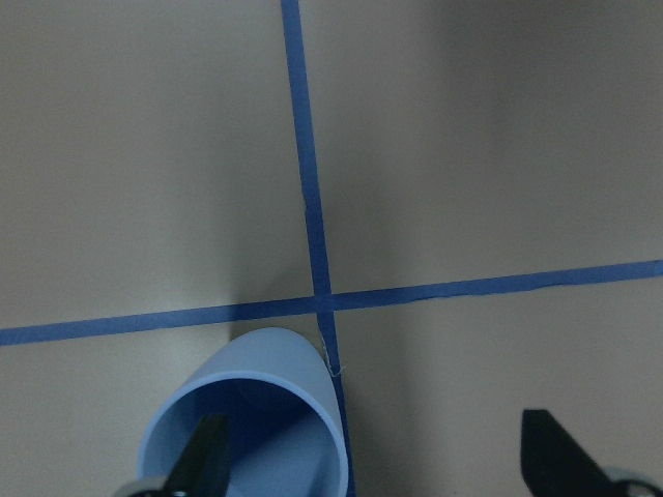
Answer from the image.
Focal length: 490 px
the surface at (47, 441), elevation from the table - 0 mm
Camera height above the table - 299 mm
